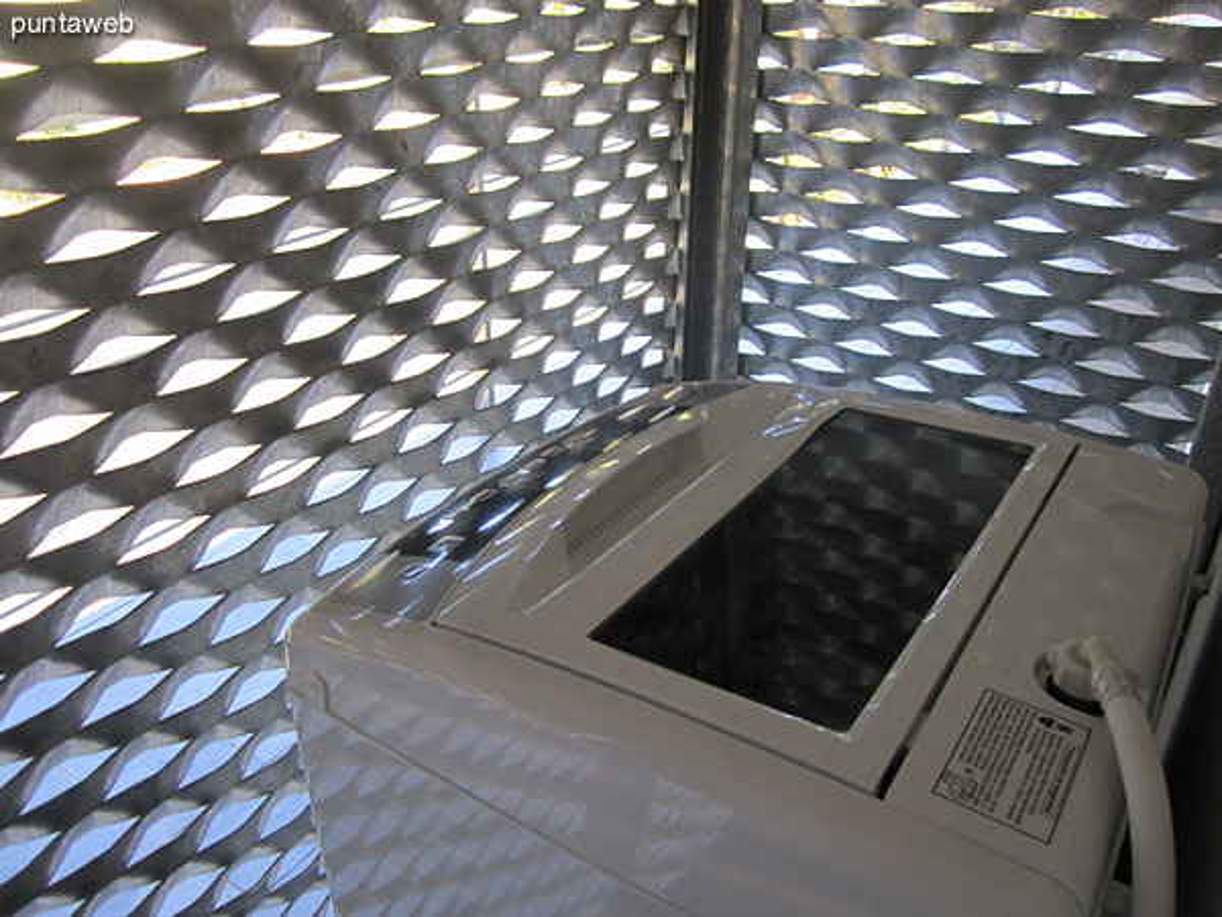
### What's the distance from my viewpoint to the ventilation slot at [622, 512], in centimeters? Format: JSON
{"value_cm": 124.0}

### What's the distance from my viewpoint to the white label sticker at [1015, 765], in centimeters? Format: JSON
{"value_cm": 98.5}

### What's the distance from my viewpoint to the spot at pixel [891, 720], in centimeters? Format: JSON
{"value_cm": 101.1}

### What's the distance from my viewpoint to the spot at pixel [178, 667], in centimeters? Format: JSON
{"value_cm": 135.7}

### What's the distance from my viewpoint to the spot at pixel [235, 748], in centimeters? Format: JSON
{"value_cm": 144.8}

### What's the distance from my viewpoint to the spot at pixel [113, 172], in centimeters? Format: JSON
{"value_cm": 117.7}

